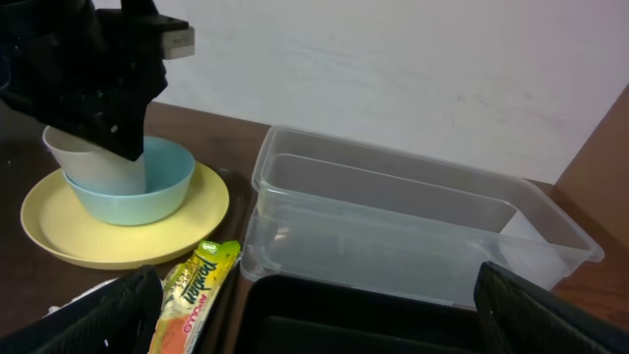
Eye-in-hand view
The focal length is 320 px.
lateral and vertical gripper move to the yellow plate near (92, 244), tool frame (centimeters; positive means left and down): 20, 10
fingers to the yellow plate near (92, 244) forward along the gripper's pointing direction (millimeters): 158
